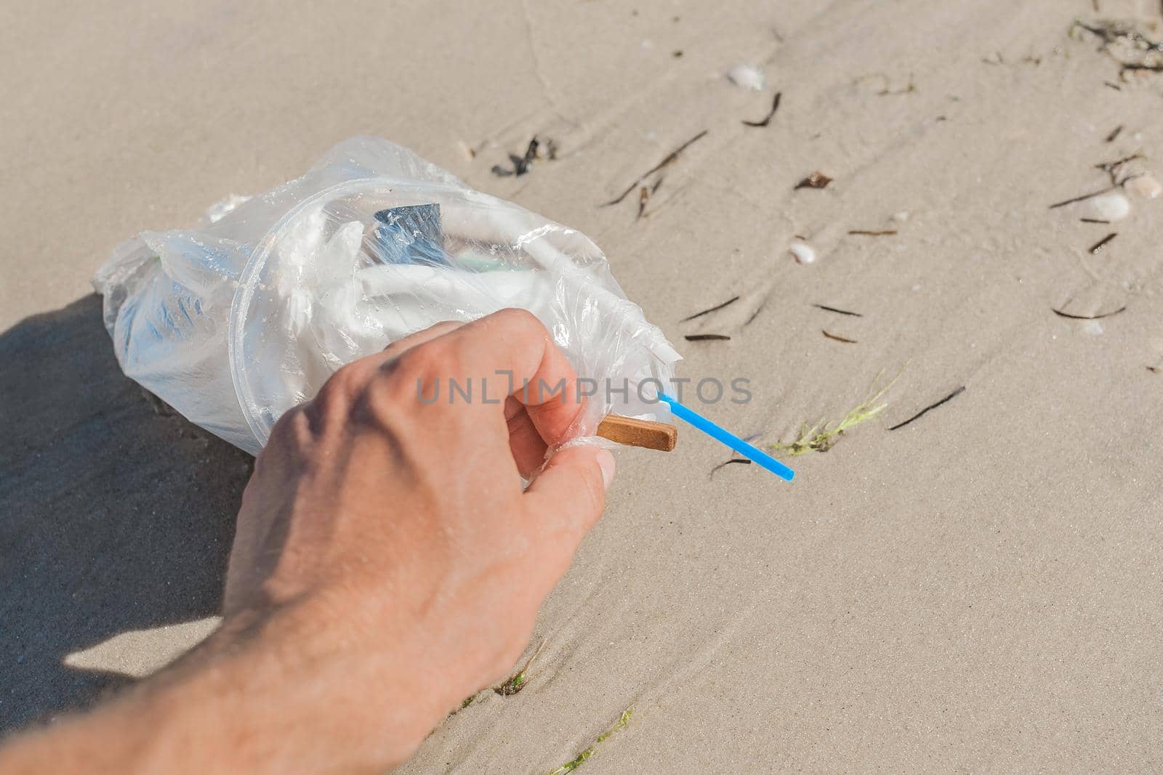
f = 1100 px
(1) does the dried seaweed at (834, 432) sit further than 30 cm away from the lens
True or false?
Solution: True
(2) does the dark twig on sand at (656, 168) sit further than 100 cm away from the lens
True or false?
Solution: False
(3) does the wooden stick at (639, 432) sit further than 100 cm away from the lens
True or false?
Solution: False
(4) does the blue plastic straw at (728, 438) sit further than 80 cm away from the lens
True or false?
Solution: False
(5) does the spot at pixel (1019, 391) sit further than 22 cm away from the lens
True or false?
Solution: True
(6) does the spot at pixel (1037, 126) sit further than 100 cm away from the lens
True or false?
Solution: False
